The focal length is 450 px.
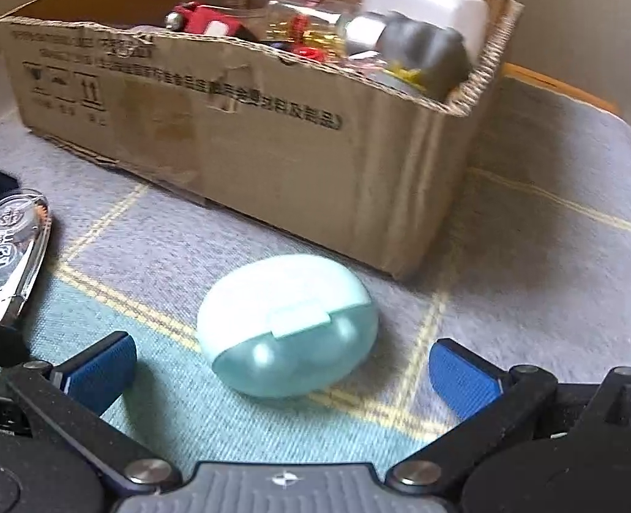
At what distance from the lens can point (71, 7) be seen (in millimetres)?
227

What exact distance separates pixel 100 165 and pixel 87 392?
0.159 metres

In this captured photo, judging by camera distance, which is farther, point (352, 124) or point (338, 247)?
point (338, 247)

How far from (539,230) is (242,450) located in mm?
173

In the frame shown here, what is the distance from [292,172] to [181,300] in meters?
0.064

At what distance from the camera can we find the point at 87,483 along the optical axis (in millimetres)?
51

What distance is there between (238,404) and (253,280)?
0.041 meters

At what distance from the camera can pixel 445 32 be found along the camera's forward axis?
0.514 ft

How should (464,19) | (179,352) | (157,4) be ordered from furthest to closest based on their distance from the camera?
(157,4), (464,19), (179,352)

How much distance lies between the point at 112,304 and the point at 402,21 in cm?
16.0

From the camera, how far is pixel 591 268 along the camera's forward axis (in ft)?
0.637

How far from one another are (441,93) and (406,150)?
5.2cm

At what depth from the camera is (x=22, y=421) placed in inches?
2.97

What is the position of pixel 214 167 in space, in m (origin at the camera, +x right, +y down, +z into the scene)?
(-0.041, -0.036, 0.181)

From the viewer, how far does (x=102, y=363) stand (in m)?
0.107

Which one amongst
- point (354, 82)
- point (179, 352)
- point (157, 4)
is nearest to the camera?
point (354, 82)

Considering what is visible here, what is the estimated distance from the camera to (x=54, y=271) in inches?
6.71

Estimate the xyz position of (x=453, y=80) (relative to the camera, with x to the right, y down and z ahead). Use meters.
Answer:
(0.056, -0.069, 0.166)

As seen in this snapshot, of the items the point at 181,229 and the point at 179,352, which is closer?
the point at 179,352

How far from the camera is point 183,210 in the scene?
0.201m

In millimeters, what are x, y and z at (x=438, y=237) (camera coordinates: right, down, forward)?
(56, -8, 201)

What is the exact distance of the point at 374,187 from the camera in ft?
0.494

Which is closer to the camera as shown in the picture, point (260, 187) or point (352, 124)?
point (352, 124)
